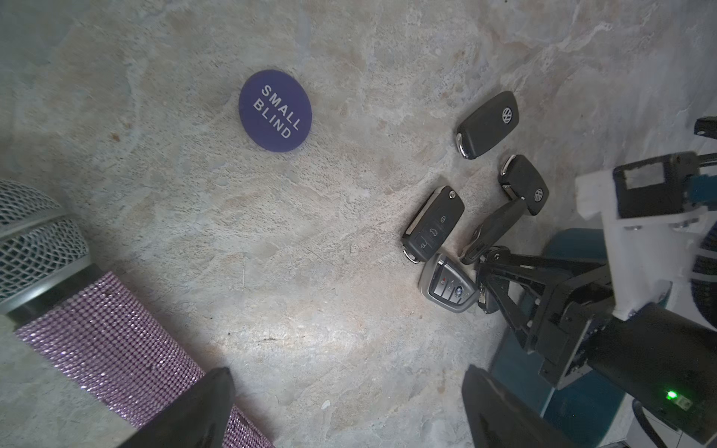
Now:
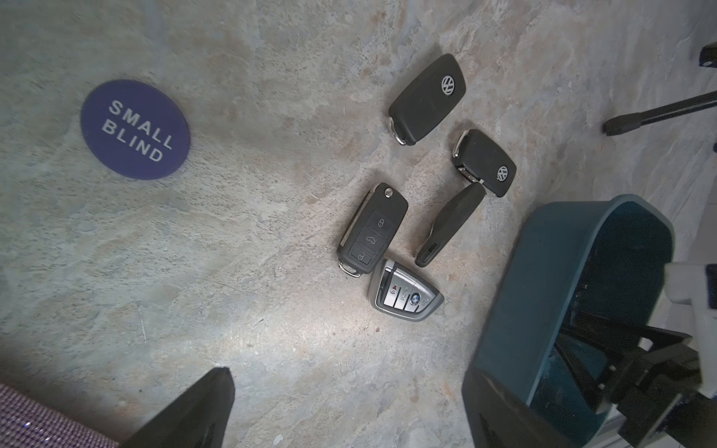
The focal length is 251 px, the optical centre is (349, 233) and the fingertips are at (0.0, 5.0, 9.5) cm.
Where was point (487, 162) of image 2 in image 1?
[528, 183]
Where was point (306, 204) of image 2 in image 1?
[383, 194]
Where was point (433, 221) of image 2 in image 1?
[478, 227]
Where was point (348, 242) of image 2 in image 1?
[414, 231]
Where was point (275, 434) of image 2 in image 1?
[324, 399]
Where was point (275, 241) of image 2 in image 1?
[356, 221]
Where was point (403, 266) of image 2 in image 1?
[452, 261]
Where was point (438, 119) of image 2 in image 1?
[496, 141]
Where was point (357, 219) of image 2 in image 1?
[424, 213]
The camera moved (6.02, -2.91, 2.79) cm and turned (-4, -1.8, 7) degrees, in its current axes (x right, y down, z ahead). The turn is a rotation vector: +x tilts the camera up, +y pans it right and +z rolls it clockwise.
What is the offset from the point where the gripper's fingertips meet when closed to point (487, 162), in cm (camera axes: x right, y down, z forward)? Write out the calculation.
Match in image 1: (528, 183)
Lens distortion: small
Without the rotation = (528, 183) rotated by (4, 1.8, -7) degrees = (535, 140)
Parallax in x = 535 - 487 = 48 px
Pixels from centre = 535 - 349 = 186 px
Depth = (focal length · move right - pixels from centre · move ahead) / parallax = (251 · 6.02 - 186 · 2.79) / 48 = (1511.02 - 518.94) / 48 = 992.08 / 48 = 20.7 cm
Right of the camera ≈ 11.4 cm
Down from the camera ≈ -5.5 cm
From the fingertips = (right, down, depth) - fingertips = (11.4, -5.5, 20.7) - (0.0, 5.0, 9.5) = (11.4, -10.5, 11.2) cm
Between the fingers? no
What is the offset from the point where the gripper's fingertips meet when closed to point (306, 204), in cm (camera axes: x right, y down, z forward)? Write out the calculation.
Match in image 1: (383, 194)
Lens distortion: small
Without the rotation = (383, 194) rotated by (4, 1.8, -7) degrees = (385, 171)
Parallax in x = 385 - 306 = 79 px
Pixels from centre = 385 - 349 = 36 px
Depth = (focal length · move right - pixels from centre · move ahead) / parallax = (251 · 6.02 - 36 · 2.79) / 79 = (1511.02 - 100.44) / 79 = 1410.58 / 79 = 17.9 cm
Right of the camera ≈ -3.1 cm
Down from the camera ≈ -1.9 cm
From the fingertips = (right, down, depth) - fingertips = (-3.1, -1.9, 17.9) - (0.0, 5.0, 9.5) = (-3.1, -6.9, 8.4) cm
Between the fingers? no
